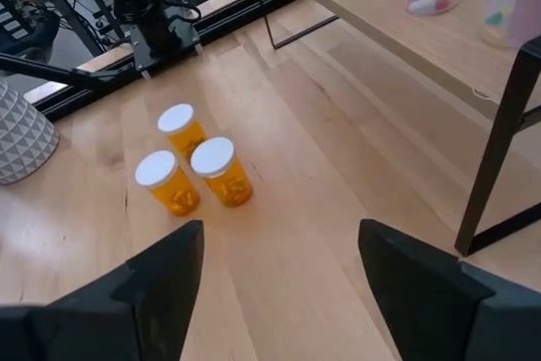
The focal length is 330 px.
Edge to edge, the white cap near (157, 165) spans 45 millimetres.
